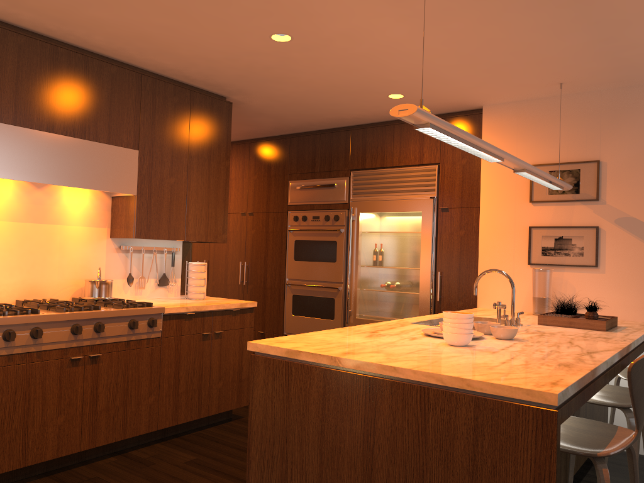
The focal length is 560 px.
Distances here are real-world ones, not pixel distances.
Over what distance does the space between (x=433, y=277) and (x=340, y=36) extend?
237 cm

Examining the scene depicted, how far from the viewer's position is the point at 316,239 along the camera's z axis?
223 inches

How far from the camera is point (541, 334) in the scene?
3.00 metres

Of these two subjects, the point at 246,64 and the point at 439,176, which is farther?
the point at 439,176

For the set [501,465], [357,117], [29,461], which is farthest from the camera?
[357,117]

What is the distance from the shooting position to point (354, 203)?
5388 mm

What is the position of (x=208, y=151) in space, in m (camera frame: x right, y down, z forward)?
(-0.91, -0.72, 4.46)

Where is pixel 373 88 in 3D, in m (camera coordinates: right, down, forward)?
(0.40, -1.17, 4.27)

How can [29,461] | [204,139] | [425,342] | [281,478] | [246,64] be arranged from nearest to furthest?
[281,478] → [425,342] → [29,461] → [246,64] → [204,139]

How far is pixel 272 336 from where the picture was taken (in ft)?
19.6

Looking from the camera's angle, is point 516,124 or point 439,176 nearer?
point 516,124

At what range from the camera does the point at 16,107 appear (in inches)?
129

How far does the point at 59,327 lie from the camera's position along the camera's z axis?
3.14m

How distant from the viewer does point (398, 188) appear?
514 cm

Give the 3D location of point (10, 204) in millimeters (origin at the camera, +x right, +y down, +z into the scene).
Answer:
(-1980, -238, 3543)

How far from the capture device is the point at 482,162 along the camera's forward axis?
4.63 meters

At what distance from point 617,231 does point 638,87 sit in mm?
1028

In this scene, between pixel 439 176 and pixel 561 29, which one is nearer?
pixel 561 29

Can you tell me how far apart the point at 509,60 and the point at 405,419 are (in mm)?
2572

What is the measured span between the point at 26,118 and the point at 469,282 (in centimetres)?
347

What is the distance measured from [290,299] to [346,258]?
80 centimetres

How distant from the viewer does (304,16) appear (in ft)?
9.93

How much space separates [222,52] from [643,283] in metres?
3.28
